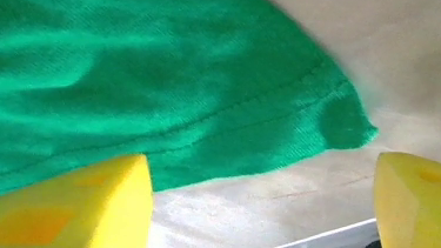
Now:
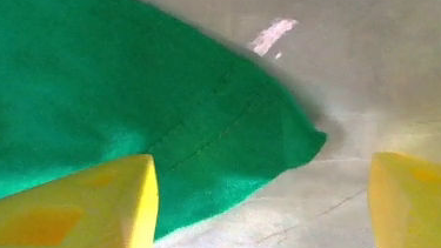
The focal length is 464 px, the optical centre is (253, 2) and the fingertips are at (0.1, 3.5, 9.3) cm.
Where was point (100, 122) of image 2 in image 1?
[185, 84]
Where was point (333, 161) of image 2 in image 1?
[368, 147]
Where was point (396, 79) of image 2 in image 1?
out of view
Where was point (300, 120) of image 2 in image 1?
[360, 114]
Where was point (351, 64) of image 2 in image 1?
[414, 77]
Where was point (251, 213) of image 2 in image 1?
[282, 175]
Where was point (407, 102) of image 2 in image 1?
out of view
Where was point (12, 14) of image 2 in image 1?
out of view
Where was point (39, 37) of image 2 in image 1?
[162, 7]
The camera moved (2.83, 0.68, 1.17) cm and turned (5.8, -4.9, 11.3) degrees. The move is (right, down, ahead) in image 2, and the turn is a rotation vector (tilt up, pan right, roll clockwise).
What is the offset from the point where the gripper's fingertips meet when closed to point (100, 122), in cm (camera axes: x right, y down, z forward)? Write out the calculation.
In image 1: (185, 84)
Lens distortion: small
Without the rotation = (185, 84) rotated by (-5.8, 4.9, -11.3) degrees = (246, 141)
Parallax in x = 246 − 100 = 146 px
Pixels from centre = 246 − 253 = -7 px
Depth = (focal length × move right − pixels from centre × move ahead) / parallax = (464 × 2.83 − (-7) × 1.17) / 146 = (1313.12 − (-8.19)) / 146 = 1321.31 / 146 = 9.1 cm
Right of the camera = (x − centre x) × depth / focal length = (100 − 253) × 9.1 / 464 = -3.0 cm
Down from the camera = (y − centre y) × depth / focal length = (122 − 2) × 9.1 / 464 = 2.4 cm
Offset = (right, down, depth) − fingertips = (-3.0, 2.4, 9.1) − (0.1, 3.5, 9.3) = (-3.1, -1.1, -0.2) cm
If I closed now, would that point be between the fingertips? maybe
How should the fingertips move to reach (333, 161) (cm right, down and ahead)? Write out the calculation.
In image 1: (368, 147)
Lens distortion: small
Without the rotation = (368, 147) rotated by (-5.8, 4.9, -11.3) degrees = (449, 174)
Parallax in x = 449 − 333 = 116 px
Pixels from centre = 449 − 253 = 196 px
Depth = (focal length × move right − pixels from centre × move ahead) / parallax = (464 × 2.83 − 196 × 1.17) / 116 = (1313.12 − 229.32) / 116 = 1083.8 / 116 = 9.3 cm
Right of the camera = (x − centre x) × depth / focal length = (333 − 253) × 9.3 / 464 = 1.6 cm
Down from the camera = (y − centre y) × depth / focal length = (161 − 2) × 9.3 / 464 = 3.2 cm
Offset = (right, down, depth) − fingertips = (1.6, 3.2, 9.3) − (0.1, 3.5, 9.3) = (1.5, -0.3, 0.0) cm
If I closed now, would that point be between the fingertips? yes
